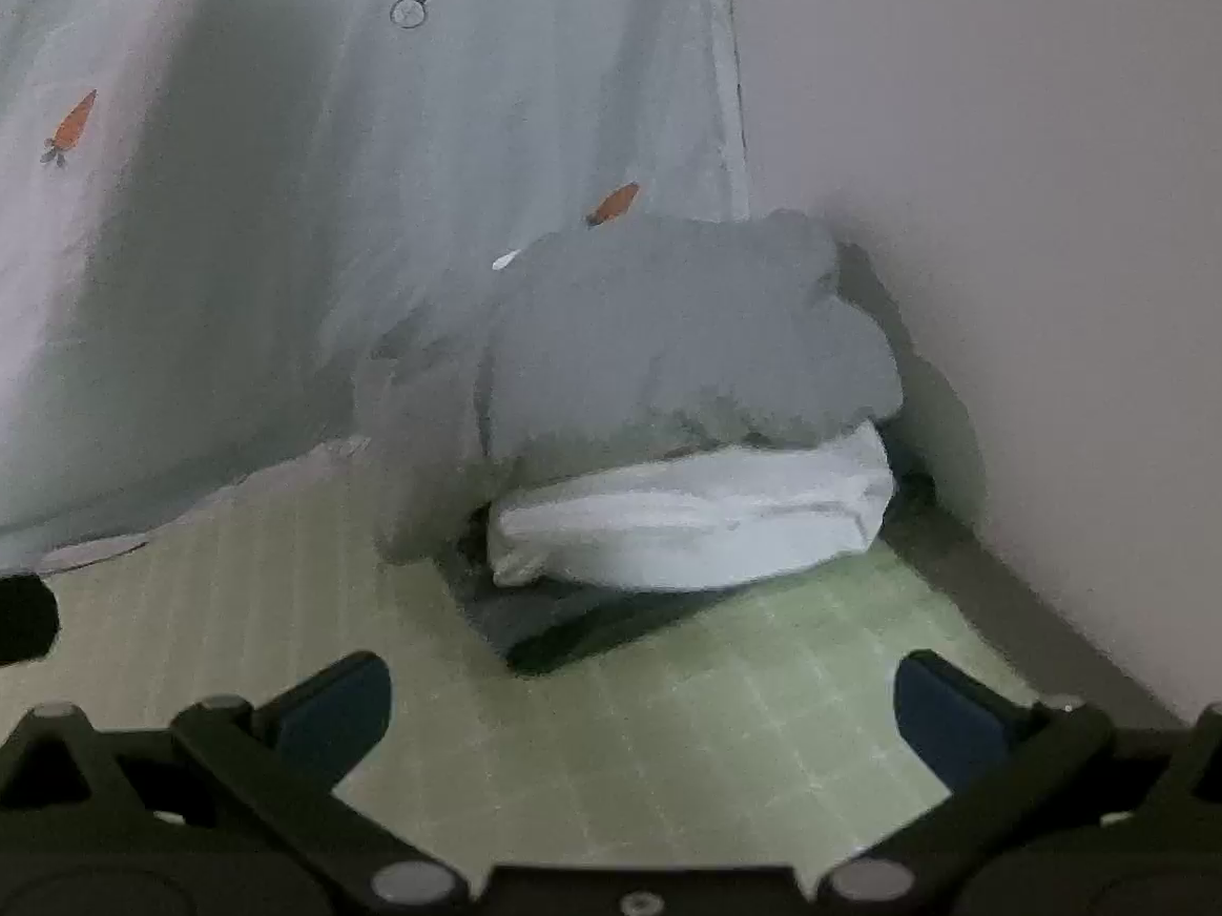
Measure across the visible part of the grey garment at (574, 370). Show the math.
True size ≈ 28.3 cm
Edge pixels: (381, 425), (836, 297)
Apparent size = √((836 − 381)² + (425 − 297)²) = 473 px
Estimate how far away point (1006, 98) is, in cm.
34.8
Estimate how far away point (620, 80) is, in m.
0.594
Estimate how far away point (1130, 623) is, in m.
0.349
